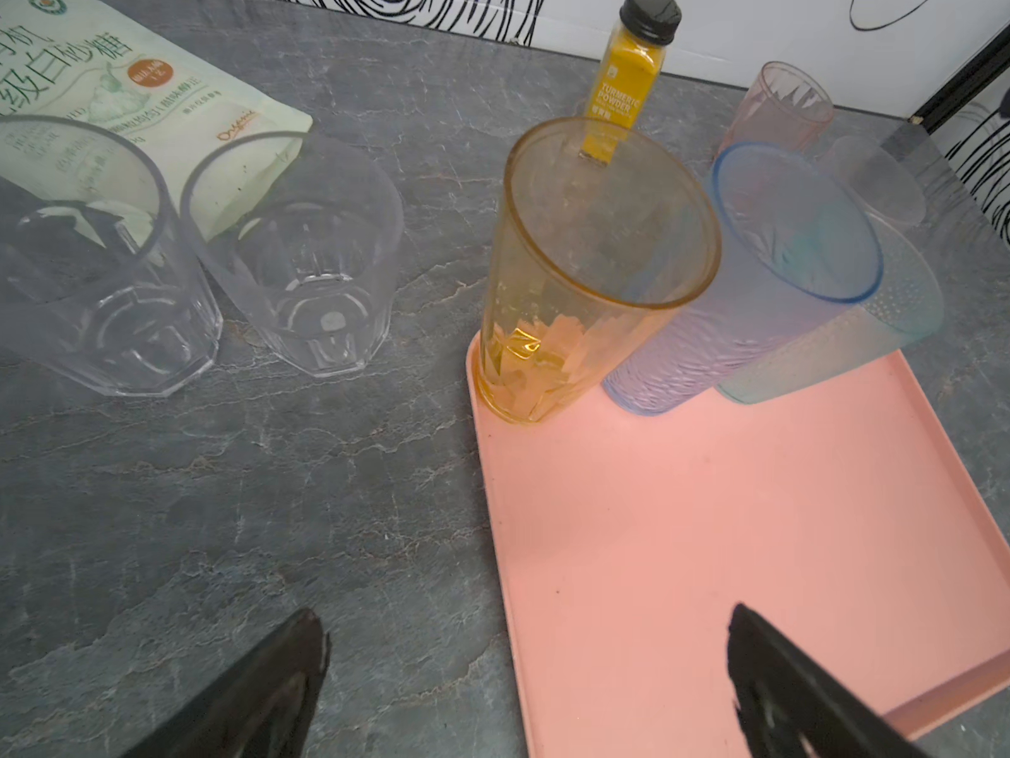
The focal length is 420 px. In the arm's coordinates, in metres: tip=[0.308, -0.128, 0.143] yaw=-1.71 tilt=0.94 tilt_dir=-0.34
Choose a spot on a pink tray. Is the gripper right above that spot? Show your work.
Pink tray: pixel (806, 506)
Where the gripper would land: (450, 617)
Error right in the image ≈ 0.241 m
Error up in the image ≈ 0.061 m
Image right, in the arm's axes = (cos(yaw), sin(yaw)) = (cos(-1.71), sin(-1.71)) = (-0.139, -0.990)
Image up, in the arm's axes = (-sin(yaw), cos(yaw)) = (0.990, -0.139)
Move = error right × image right + error up × image up = 0.241 × (-0.139, -0.990) + 0.061 × (0.990, -0.139) = (0.027, -0.247) m
New position = tip + move = (0.308, -0.128) + (0.027, -0.247) = (0.335, -0.375) m
Length of the move = √(0.027² + (-0.247)²) = 0.248 m
Lined up (within 0.02 m)? 0.248 ≥ 0.02, so no
